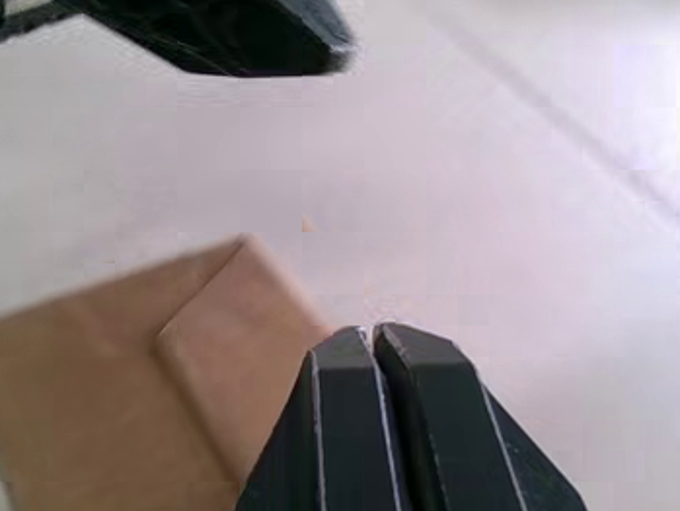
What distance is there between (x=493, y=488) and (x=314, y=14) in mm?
94

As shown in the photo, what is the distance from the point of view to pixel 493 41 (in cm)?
36.8

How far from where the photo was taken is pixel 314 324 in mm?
150

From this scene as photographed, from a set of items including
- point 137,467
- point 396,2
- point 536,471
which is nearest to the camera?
point 536,471

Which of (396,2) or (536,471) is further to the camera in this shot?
(396,2)

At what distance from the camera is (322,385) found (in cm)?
7.4

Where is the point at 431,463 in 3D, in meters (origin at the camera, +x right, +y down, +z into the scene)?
(0.008, 0.018, 0.066)

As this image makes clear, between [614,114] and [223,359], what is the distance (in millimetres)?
246

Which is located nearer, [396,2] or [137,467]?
[137,467]

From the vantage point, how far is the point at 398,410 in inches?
2.95

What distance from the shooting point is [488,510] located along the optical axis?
62mm

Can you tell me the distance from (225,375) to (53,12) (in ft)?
0.284

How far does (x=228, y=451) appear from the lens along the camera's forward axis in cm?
12.6

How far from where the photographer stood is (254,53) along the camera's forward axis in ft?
0.450

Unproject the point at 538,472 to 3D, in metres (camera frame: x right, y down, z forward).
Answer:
(0.018, 0.020, 0.068)

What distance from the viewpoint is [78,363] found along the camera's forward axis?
0.140m

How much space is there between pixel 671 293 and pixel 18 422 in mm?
205

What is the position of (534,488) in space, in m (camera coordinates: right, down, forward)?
(0.017, 0.020, 0.066)

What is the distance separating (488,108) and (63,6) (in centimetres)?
20.8

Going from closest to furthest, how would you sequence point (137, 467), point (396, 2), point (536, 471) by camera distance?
point (536, 471), point (137, 467), point (396, 2)

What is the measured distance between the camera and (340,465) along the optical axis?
0.212 ft
